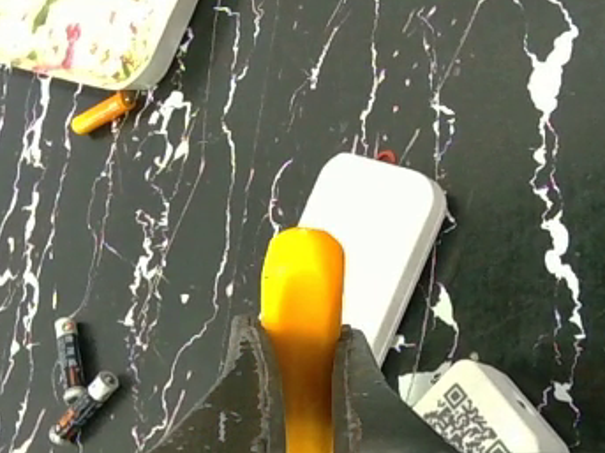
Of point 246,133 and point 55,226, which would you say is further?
point 55,226

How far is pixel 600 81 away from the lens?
20.4cm

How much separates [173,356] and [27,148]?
8.19 inches

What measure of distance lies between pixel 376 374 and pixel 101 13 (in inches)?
13.99

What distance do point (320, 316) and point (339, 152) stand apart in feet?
0.472

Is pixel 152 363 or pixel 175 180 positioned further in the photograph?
pixel 175 180

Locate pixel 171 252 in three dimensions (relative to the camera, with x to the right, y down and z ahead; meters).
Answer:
(-0.058, 0.012, 0.309)

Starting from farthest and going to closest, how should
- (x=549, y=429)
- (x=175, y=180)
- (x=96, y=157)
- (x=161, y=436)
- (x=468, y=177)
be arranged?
(x=96, y=157) > (x=175, y=180) > (x=161, y=436) > (x=468, y=177) > (x=549, y=429)

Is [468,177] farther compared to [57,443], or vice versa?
[57,443]

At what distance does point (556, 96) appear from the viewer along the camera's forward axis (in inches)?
8.32

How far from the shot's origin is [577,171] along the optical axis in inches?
7.86

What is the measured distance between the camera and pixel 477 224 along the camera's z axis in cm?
21.6

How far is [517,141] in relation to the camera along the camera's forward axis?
8.48 inches

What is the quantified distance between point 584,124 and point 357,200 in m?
0.074

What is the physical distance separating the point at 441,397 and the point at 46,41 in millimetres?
368

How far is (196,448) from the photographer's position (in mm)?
84

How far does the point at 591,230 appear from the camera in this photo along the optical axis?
0.192 metres

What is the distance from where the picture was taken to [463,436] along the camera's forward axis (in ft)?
0.582

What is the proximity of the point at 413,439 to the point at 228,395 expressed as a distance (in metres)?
0.032

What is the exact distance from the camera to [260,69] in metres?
0.308

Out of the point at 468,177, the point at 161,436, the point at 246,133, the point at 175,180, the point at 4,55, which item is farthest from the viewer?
the point at 4,55

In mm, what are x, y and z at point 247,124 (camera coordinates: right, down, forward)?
(-23, -44, 302)

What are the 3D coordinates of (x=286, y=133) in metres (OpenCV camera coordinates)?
(-0.006, -0.038, 0.285)
